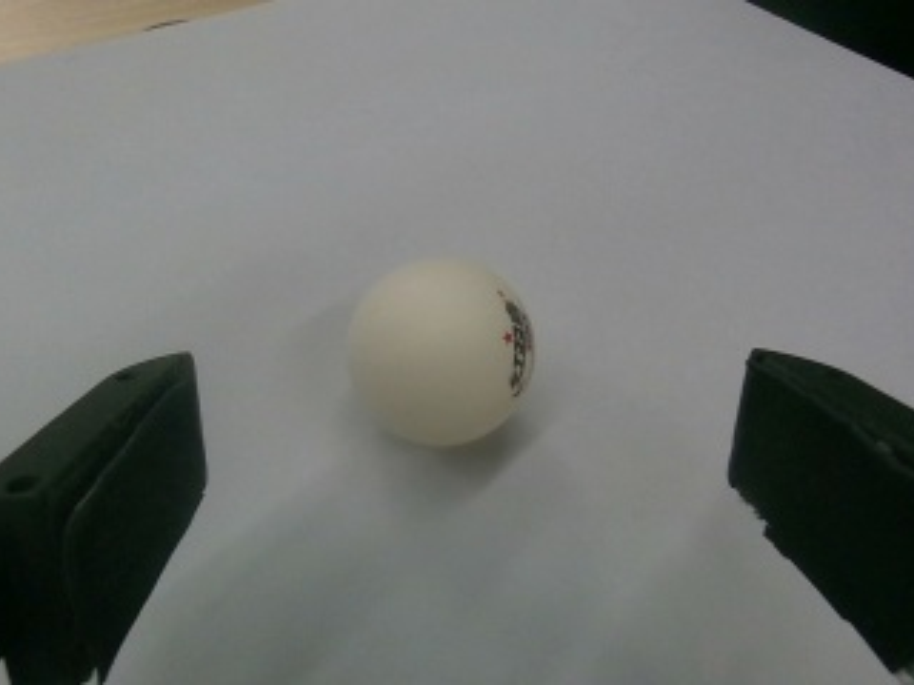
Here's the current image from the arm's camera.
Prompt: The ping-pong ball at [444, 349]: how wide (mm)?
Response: 36

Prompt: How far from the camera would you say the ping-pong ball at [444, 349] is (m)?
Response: 0.116

